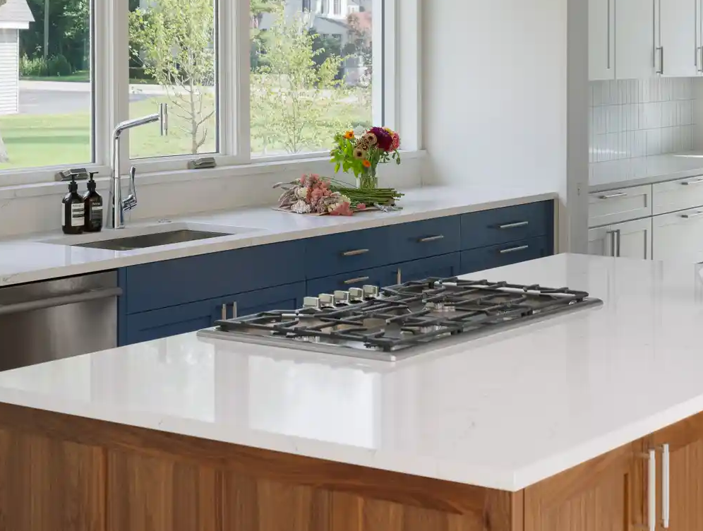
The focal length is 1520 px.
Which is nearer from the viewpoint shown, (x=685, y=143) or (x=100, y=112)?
(x=100, y=112)

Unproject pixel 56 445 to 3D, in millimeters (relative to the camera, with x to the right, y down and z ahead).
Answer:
(-550, 335, 2868)

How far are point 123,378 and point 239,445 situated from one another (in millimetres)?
414

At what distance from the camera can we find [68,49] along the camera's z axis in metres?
5.41

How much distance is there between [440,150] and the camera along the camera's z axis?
6948 millimetres

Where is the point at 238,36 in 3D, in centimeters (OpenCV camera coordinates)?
(-45, -91, 603)

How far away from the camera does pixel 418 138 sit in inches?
273

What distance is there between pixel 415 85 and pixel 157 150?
1575 millimetres

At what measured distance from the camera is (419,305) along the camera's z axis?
11.8 ft

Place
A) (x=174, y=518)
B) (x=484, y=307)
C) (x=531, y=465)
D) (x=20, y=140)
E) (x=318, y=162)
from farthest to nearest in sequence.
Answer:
1. (x=318, y=162)
2. (x=20, y=140)
3. (x=484, y=307)
4. (x=174, y=518)
5. (x=531, y=465)

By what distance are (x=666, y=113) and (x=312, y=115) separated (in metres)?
2.40

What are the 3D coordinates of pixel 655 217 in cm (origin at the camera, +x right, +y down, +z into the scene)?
(148, -23, 732)

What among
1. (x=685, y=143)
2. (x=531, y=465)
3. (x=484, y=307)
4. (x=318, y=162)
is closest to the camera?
(x=531, y=465)

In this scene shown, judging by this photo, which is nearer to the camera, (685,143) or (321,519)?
(321,519)

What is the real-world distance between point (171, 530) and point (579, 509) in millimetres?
730

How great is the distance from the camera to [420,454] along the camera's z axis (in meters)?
2.36

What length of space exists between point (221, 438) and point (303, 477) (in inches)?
6.0

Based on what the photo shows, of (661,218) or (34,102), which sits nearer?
(34,102)

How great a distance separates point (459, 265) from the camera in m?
6.08

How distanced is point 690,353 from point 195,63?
322 cm

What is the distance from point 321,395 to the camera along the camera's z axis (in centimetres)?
276

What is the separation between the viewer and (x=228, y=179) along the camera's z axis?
5972mm

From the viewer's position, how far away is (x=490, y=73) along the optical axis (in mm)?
6753
